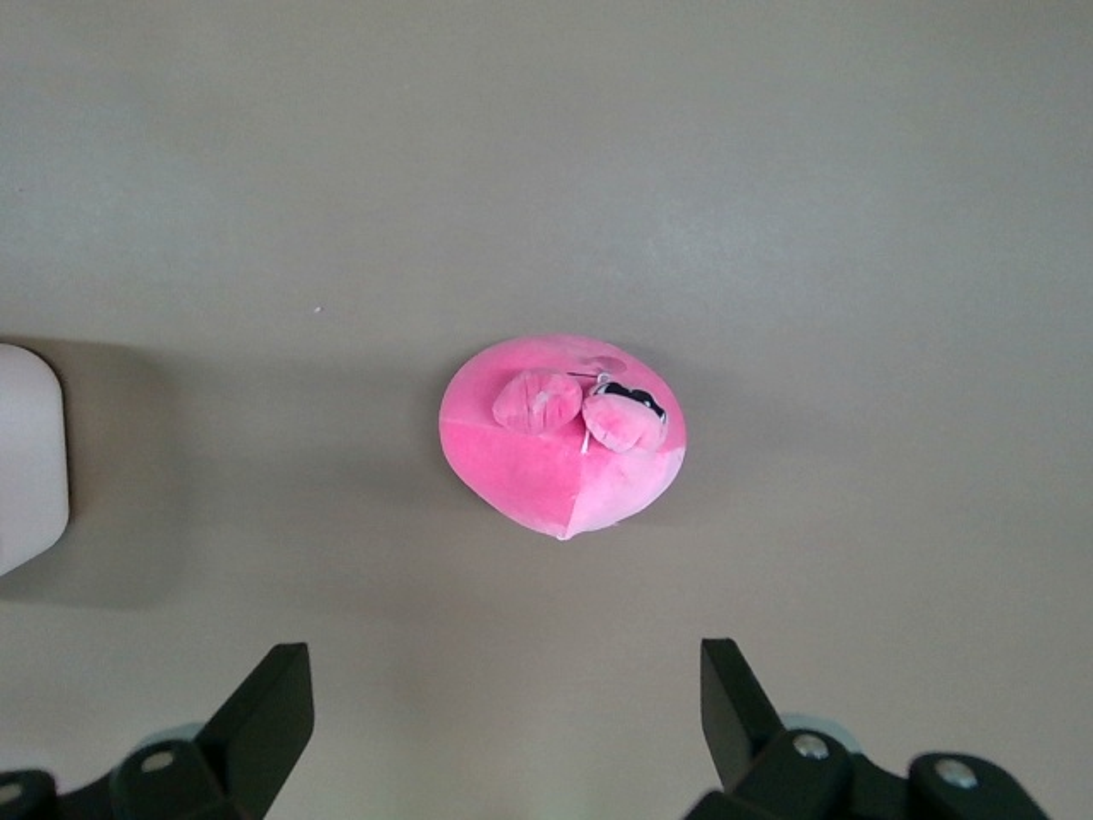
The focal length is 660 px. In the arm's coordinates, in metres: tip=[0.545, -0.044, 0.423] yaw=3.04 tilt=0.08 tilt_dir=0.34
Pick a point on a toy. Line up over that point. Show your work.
Toy: pixel (564, 445)
Where the gripper would land: (558, 444)
Error right in the picture ~ 0.004 m
Error up in the picture ~ -0.001 m
Picture right, in the arm's axes = (cos(yaw), sin(yaw)) = (cos(3.04), sin(3.04)) = (-0.995, 0.101)
Picture up, in the arm's axes = (-sin(yaw), cos(yaw)) = (-0.101, -0.995)
Move = error right * picture right + error up * picture up = 0.004 * (-0.995, 0.101) + (-0.001) * (-0.101, -0.995) = (-0.004, 0.001) m
Target = tip + move = (0.545, -0.044) + (-0.004, 0.001) = (0.541, -0.043) m
Distance to move = sqrt((-0.004)**2 + 0.001**2) = 0.004 m
Lined up before the move (within 0.02 m)? 0.004 < 0.02, so yes
